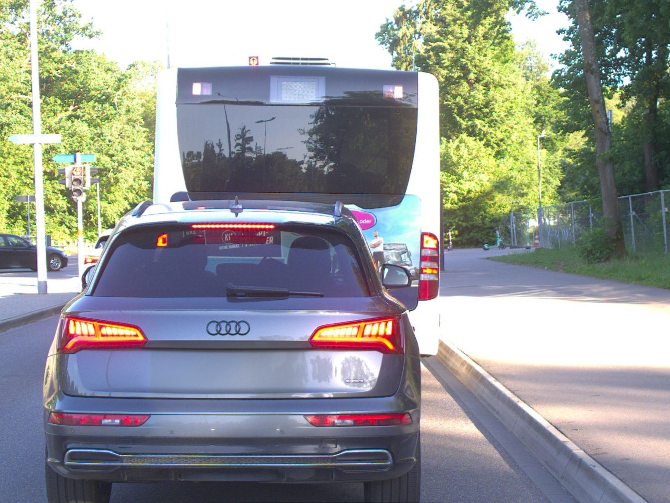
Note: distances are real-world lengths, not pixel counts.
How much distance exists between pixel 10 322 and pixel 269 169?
9.79 meters

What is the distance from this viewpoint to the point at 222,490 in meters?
6.63

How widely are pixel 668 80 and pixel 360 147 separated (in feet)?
120

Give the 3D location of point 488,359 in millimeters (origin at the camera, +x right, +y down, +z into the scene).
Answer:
(1547, 1080, 14434)

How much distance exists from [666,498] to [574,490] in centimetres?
123

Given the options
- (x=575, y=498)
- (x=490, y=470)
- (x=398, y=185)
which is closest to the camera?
(x=575, y=498)

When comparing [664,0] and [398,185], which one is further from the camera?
[664,0]

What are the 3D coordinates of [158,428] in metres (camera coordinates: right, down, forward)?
(-0.79, 0.79, 6.45)

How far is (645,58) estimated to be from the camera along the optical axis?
155ft

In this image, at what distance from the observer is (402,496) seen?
7.09 meters

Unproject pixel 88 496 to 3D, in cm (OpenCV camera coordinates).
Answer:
(-121, 119, 700)

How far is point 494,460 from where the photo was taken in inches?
369

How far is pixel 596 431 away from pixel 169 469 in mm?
3836

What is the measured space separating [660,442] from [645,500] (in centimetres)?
181

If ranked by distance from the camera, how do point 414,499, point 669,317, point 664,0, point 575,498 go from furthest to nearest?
point 664,0
point 669,317
point 575,498
point 414,499

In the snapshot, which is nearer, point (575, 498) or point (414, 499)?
point (414, 499)

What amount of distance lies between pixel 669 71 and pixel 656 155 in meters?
7.59

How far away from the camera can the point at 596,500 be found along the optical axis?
7.78m

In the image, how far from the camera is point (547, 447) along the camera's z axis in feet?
31.4

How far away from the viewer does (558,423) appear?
9.93m

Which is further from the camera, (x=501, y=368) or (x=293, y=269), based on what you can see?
(x=501, y=368)

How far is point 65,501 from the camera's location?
7076 mm

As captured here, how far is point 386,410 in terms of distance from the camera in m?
6.61
